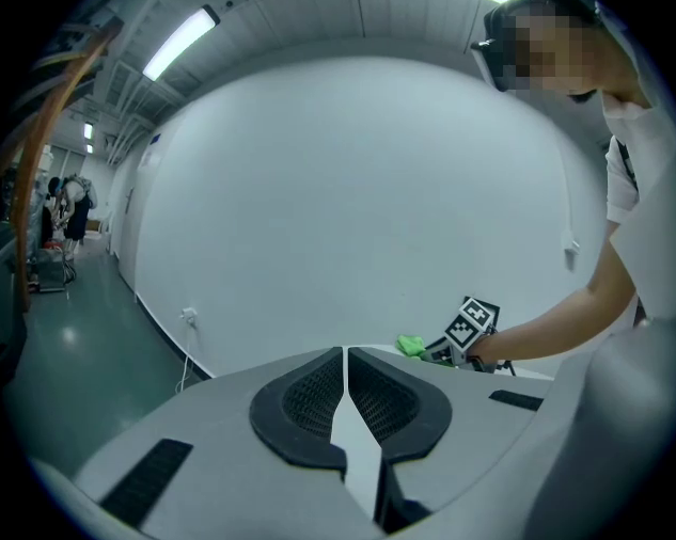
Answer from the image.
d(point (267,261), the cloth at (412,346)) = 0.58 meters
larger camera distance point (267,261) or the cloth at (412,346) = Point (267,261)
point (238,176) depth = 0.63 meters
